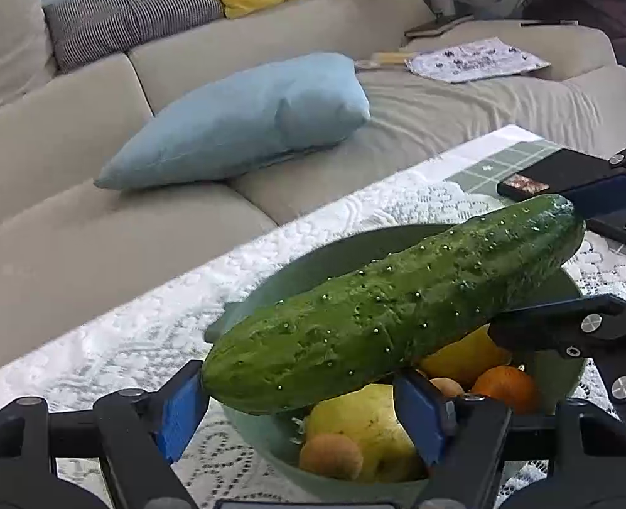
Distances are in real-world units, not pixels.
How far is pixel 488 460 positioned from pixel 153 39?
51.14 inches

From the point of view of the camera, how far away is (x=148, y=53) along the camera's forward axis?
1.105 metres

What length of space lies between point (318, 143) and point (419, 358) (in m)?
0.592

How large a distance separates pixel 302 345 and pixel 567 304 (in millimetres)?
85

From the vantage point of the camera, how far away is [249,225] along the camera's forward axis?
614 mm

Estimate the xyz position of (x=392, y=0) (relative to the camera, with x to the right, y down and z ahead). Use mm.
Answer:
(259, -824, 1352)

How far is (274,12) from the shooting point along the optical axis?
47.84 inches

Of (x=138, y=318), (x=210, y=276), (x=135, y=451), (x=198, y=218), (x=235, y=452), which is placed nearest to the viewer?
(x=135, y=451)

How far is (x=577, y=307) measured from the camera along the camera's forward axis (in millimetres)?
129

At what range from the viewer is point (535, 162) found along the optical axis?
54.2 cm

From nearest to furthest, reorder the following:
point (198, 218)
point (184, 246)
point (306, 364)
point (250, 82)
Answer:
1. point (306, 364)
2. point (184, 246)
3. point (198, 218)
4. point (250, 82)

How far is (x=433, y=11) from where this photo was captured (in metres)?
1.463

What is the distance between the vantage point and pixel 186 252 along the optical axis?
561 mm

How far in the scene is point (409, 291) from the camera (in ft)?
0.468

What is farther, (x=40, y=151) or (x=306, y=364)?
(x=40, y=151)

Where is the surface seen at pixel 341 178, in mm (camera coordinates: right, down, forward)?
(40, -106, 650)

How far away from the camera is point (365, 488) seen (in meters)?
0.157

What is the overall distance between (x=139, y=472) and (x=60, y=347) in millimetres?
437

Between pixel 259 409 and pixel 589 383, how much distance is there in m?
0.229

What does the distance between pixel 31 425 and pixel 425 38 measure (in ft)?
4.793

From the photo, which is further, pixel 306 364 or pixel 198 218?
pixel 198 218

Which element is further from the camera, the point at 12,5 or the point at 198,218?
the point at 12,5

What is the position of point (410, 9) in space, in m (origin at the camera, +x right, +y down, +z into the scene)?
(0.328, -0.815, 1.388)
